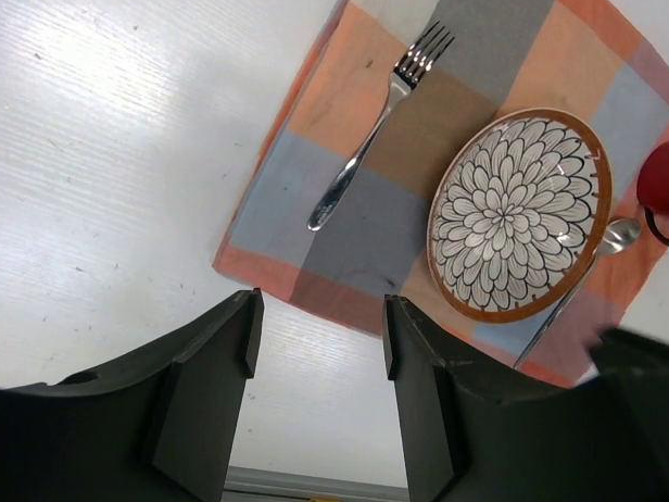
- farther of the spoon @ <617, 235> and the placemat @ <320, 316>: spoon
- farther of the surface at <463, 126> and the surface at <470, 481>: surface at <463, 126>
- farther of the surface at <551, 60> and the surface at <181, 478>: surface at <551, 60>
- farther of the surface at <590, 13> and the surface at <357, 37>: surface at <590, 13>
